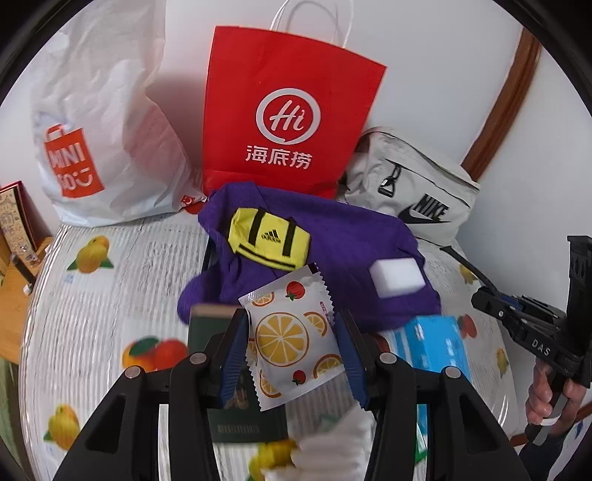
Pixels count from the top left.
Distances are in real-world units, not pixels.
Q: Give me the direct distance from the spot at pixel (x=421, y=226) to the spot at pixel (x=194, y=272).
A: 16.8 inches
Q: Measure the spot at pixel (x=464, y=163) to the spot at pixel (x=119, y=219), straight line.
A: 34.0 inches
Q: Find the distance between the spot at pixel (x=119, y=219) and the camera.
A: 9.7 inches
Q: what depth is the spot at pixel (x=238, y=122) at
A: 10.2 inches
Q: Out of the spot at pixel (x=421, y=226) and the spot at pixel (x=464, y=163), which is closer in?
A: the spot at pixel (x=421, y=226)
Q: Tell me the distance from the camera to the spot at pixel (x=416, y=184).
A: 14.4 inches
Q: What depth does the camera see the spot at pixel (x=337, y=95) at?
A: 9.4 inches
